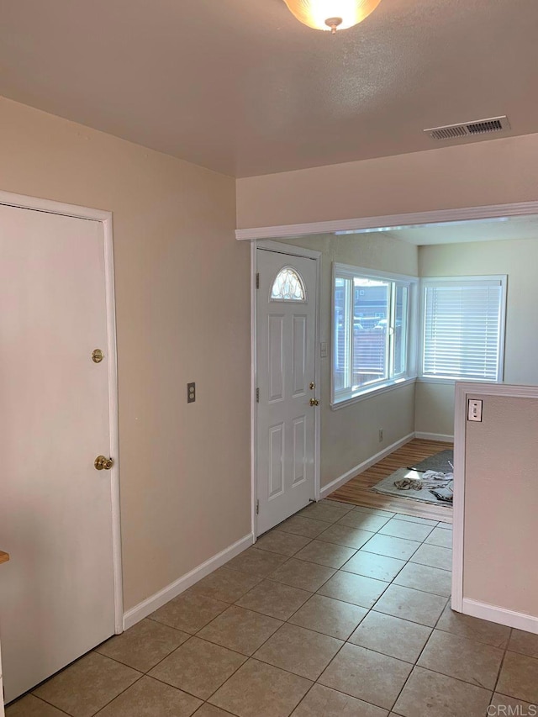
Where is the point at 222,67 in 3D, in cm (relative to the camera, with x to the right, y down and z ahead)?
(-16, -98, 180)

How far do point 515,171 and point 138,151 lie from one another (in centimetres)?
184

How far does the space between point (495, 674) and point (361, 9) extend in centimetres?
263

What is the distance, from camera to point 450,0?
4.67 ft

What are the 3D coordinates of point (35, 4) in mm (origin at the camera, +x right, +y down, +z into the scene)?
(-624, -947, 1429)

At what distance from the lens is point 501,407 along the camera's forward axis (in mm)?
2779

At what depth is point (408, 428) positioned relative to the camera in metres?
6.70

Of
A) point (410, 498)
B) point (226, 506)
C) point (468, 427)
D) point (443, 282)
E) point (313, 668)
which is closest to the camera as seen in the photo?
point (313, 668)

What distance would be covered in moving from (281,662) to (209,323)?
1.84 meters

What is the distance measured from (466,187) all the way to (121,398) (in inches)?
79.3

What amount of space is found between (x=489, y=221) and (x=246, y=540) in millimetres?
2522

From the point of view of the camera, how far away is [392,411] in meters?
6.17

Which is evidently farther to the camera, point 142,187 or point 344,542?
point 344,542

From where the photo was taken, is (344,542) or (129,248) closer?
(129,248)

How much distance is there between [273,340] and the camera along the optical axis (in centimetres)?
389

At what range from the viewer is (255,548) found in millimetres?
3672

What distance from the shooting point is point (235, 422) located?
3.53 m

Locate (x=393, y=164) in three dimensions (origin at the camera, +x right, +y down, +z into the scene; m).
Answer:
(0.67, -1.03, 2.85)

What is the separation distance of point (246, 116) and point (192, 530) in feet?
7.48

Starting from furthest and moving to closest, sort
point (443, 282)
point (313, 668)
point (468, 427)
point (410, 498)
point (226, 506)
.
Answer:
point (443, 282), point (410, 498), point (226, 506), point (468, 427), point (313, 668)

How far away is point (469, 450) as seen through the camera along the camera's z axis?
2871mm

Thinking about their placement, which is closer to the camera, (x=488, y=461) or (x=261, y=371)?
(x=488, y=461)

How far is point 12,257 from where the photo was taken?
2.13 metres
